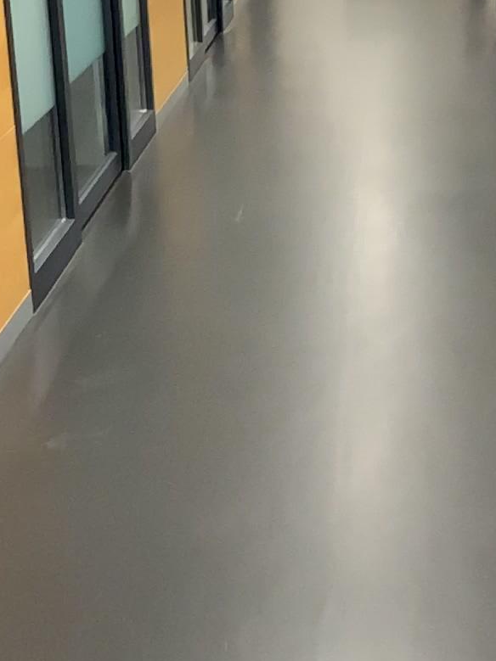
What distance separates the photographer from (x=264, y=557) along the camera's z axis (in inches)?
108

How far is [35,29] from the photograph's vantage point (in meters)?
4.07

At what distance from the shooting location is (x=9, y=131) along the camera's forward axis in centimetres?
376

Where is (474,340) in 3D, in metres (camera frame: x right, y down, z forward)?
(0.62, 0.03, 3.69)

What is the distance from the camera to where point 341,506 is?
292 centimetres

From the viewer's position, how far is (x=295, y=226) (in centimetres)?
461

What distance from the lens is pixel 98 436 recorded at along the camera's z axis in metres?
3.29

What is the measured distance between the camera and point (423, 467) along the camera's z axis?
3.05m

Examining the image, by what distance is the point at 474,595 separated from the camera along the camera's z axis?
2584mm

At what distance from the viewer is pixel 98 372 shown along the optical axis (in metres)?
3.64
